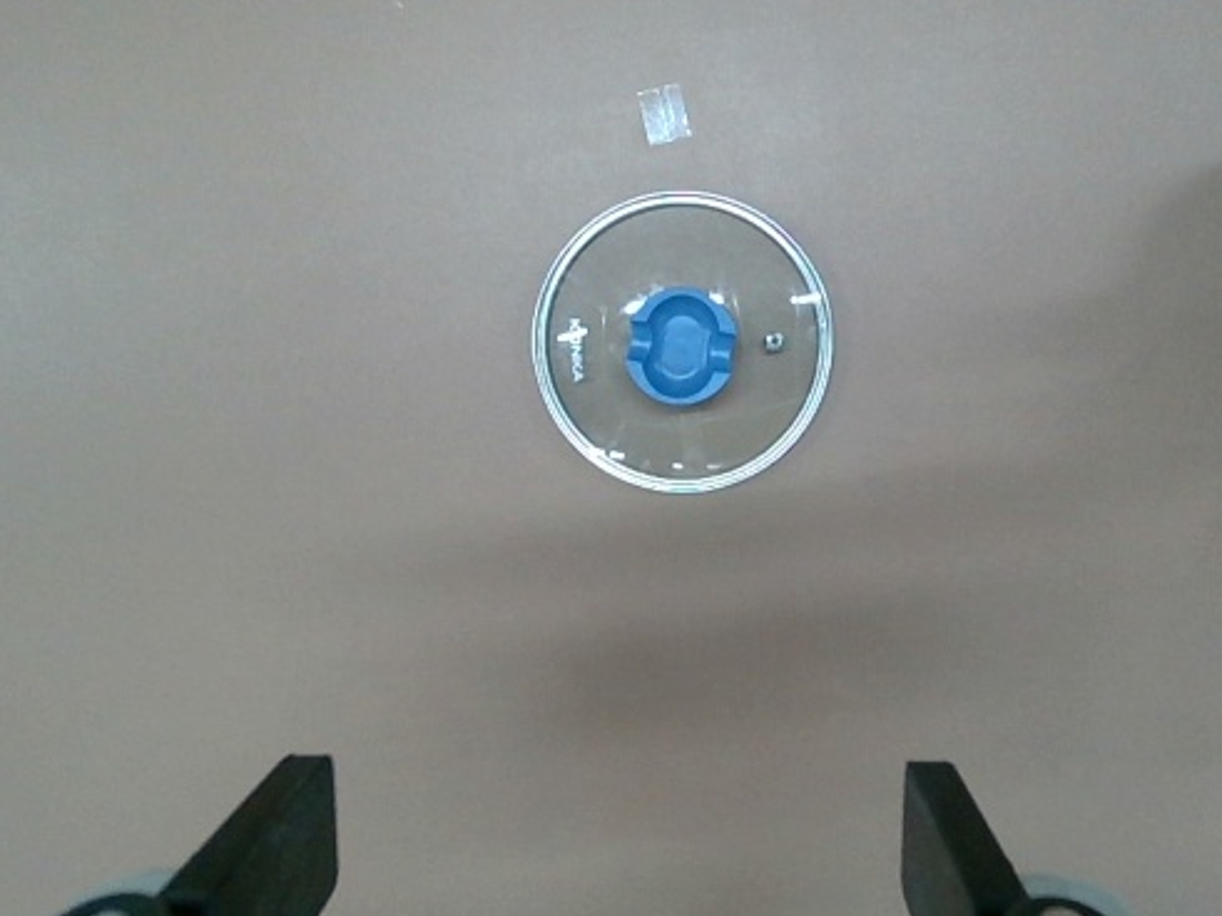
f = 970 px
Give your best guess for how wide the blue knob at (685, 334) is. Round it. Roughly 5cm.
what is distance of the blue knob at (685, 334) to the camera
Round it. The depth is 51cm.
